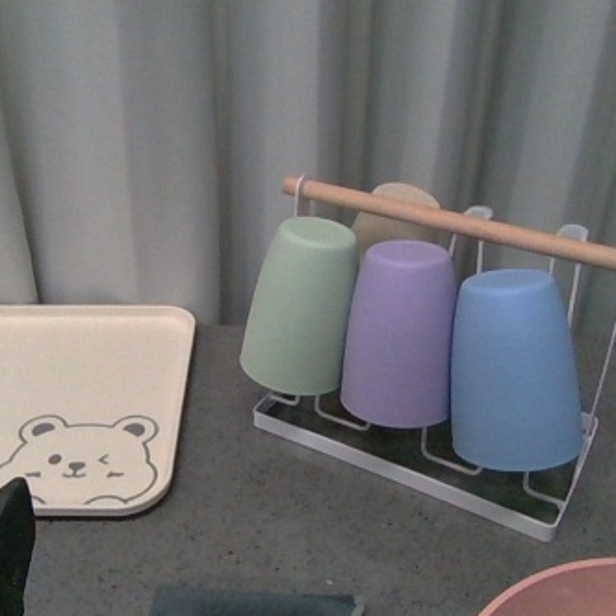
Input: Move the end effector until it points at the pink bowl located at <568, 611> — how far in each direction, sideways and vertical?
Output: right by 12.9 centimeters / down by 20.4 centimeters
Input: Along the approach direction, how far is the pink bowl located at <568, 611> past the fingertips?
Output: roughly 14.7 centimeters
